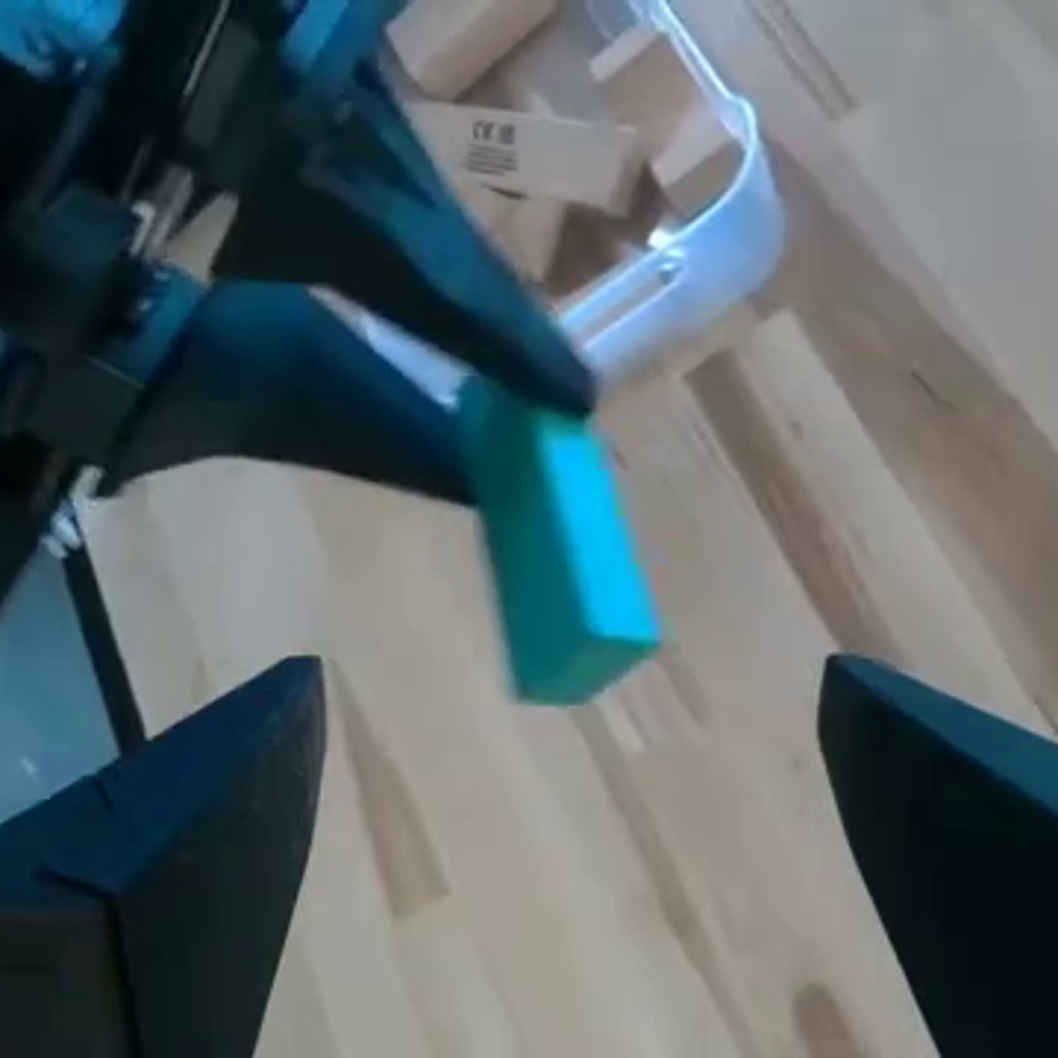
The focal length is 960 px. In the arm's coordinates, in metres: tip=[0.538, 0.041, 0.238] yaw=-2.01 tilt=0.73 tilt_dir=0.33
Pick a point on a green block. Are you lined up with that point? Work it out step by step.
Green block: at (580, 621)
Spot straight below the gripper: (909, 673)
Offset right in the image ≈ -0.019 m
Offset up in the image ≈ 0.010 m
Image right, in the arm's axes = (cos(yaw), sin(yaw)) = (cos(-2.01), sin(-2.01)) = (-0.425, -0.905)
Image up, in the arm's axes = (-sin(yaw), cos(yaw)) = (0.905, -0.425)
Move = offset right · image right + offset up · image up = -0.019 · (-0.425, -0.905) + 0.010 · (0.905, -0.425) = (0.017, 0.013) m
Target = tip + move = (0.538, 0.041) + (0.017, 0.013) = (0.555, 0.054) m
Length of the move = √(0.017² + 0.013²) = 0.021 m
Lined up (within 0.02 m)? 0.021 ≥ 0.02, so no
